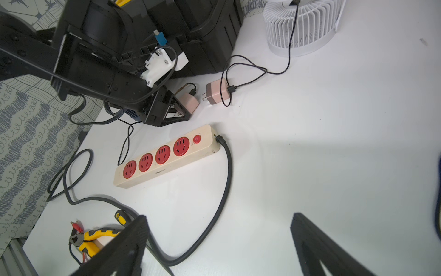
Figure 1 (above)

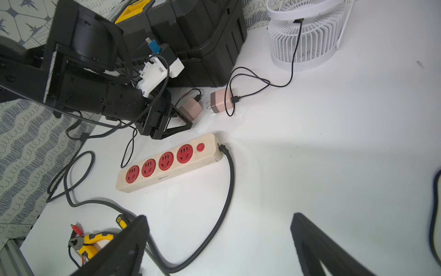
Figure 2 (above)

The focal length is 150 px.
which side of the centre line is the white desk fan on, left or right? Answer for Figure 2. right
